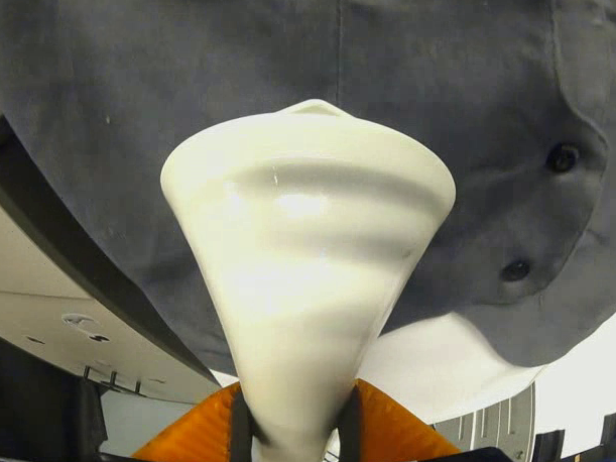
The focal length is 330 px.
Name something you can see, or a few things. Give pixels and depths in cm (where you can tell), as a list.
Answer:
- grey button-up shirt (267, 27): 9.6 cm
- cream-white garment steamer (301, 268)

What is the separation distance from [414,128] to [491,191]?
5.7 centimetres

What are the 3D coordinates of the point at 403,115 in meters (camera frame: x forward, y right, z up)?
(0.118, 0.038, 0.053)

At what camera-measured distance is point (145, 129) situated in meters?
0.125

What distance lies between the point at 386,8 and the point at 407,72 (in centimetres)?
3.1

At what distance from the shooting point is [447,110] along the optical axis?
0.114 meters

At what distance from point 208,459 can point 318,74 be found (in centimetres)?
15.4

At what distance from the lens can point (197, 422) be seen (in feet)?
0.290

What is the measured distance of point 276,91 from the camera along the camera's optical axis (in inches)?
4.52

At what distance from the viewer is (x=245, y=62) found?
0.348 feet

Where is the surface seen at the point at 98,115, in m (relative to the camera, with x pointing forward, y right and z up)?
(0.118, -0.096, 0.063)

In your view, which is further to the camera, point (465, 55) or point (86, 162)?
point (86, 162)

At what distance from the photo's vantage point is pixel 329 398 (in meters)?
0.101

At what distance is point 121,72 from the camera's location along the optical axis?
0.345ft

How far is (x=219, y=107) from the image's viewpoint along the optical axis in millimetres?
119
